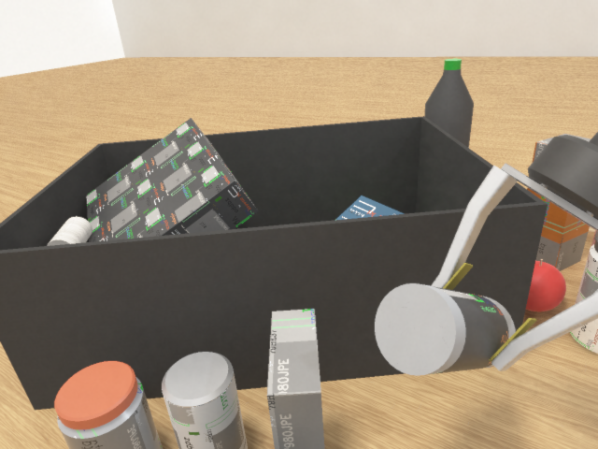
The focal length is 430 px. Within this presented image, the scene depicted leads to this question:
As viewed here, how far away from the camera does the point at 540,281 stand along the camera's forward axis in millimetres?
594

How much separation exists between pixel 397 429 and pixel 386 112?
148.7 cm

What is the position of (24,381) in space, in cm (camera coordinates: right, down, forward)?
(-32.4, 18.5, 51.1)

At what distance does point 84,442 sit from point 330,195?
1.949 feet

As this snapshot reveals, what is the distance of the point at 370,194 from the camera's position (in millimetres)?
860

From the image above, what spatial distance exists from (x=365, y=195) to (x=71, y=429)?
0.63m

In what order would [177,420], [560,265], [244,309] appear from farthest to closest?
[560,265] → [244,309] → [177,420]

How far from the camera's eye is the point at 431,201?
30.90 inches

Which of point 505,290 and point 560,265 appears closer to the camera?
point 505,290

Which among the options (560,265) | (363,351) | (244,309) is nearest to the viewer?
(244,309)

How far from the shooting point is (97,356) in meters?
0.50

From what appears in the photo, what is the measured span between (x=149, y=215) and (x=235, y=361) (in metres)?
0.21

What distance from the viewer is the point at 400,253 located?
463mm

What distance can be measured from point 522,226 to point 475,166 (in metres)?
0.16

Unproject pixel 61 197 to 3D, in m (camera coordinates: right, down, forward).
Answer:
(-0.345, -0.039, 0.627)

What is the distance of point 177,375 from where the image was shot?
1.321 ft

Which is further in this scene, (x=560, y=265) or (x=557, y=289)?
(x=560, y=265)

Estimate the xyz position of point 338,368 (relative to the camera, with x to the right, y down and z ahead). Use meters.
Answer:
(0.049, 0.176, 0.532)

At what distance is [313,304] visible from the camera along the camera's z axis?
1.594 ft

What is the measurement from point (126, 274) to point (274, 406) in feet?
0.75

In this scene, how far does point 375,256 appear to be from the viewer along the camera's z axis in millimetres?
462

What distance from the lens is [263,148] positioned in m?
0.81
